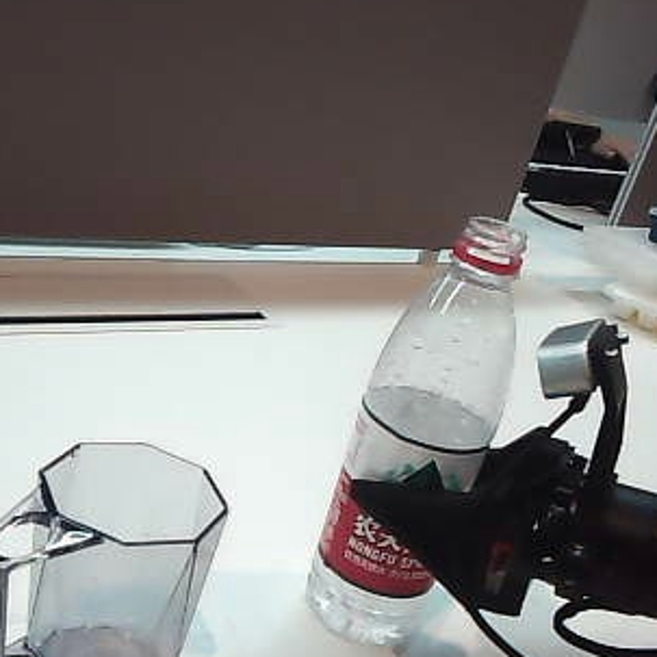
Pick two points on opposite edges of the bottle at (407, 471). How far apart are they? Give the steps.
Real span: about 23.1 cm
Edges: (348, 635), (499, 222)
Span in the image = sqrt((499 - 348)^2 + (635 - 222)^2) = 440 px
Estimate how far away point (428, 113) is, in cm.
105.0
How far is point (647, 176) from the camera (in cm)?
126.1
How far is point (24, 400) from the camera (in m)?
0.69
